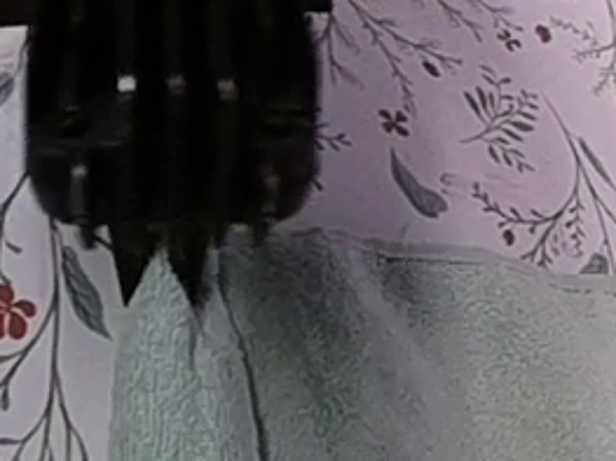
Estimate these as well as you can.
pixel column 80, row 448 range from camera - 18.8 centimetres
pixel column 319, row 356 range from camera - 21.8 centimetres
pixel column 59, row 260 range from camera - 21.1 centimetres
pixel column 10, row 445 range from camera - 18.1 centimetres
